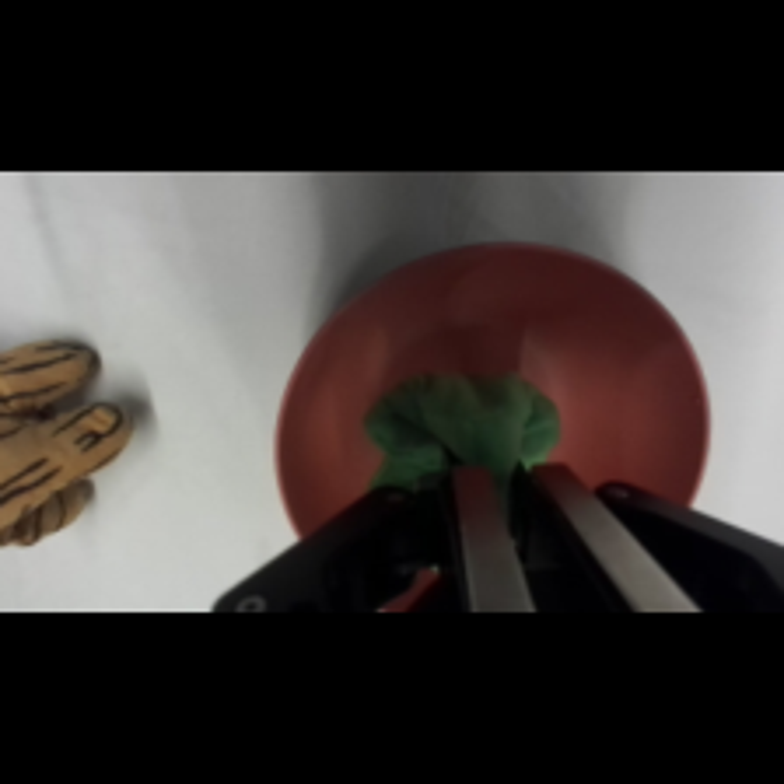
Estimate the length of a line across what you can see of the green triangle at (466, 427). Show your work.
Actual size: about 6.7 cm
Endpoints: (370, 436), (558, 420)
Size in the image = sqrt((558 - 370)^2 + (436 - 420)^2) = 189 px
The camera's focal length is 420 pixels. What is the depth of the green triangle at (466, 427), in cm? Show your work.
Depth = focal length * actual size / size in the image = 420 * 6.7 / 189 = 14.9 cm
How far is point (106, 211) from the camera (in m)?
0.198
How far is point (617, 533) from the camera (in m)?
0.085
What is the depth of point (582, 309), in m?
0.185
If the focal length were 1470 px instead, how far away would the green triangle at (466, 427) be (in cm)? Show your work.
Depth = focal length * actual size / size in the image = 1470 * 6.7 / 189 = 52.1 cm
